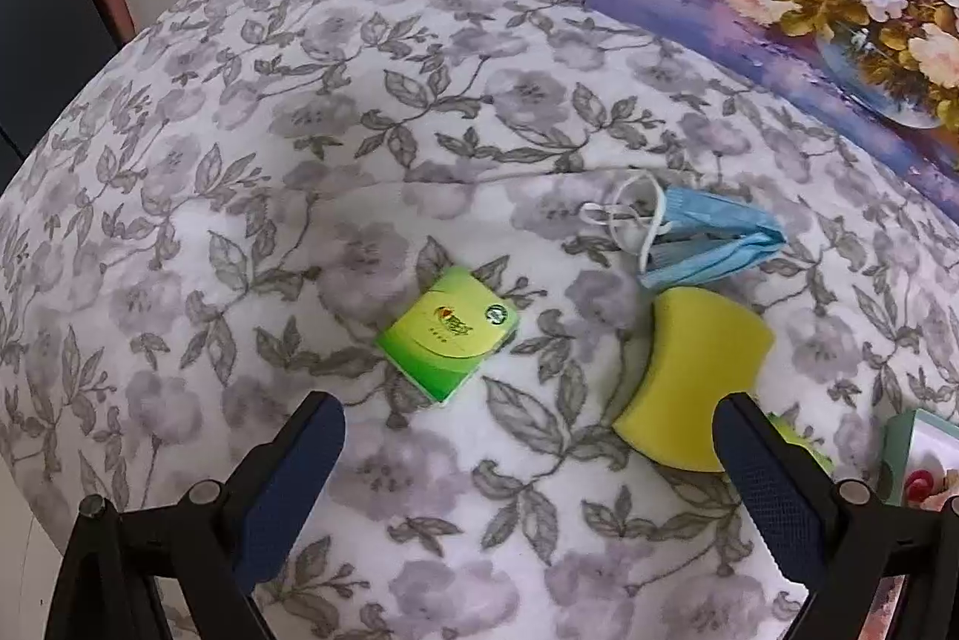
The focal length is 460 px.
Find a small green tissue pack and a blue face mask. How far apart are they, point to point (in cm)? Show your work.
Small green tissue pack: pixel (448, 334), depth ≈ 22.7 cm
Blue face mask: pixel (706, 245), depth ≈ 24.9 cm
Difference across the image ≈ 15.1 cm
Depth difference = 24.9 - 22.7 = 2.2 cm
Total distance = sqrt(difference across the image^2 + depth difference^2) = sqrt(15.1^2 + 2.2^2) = 15.3 cm
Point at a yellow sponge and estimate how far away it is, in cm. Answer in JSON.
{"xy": [699, 390], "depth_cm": 21.3}
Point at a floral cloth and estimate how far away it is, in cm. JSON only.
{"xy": [291, 174], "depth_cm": 28.7}
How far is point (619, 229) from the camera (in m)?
0.293
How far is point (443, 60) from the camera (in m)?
0.352
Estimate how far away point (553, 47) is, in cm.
37.3
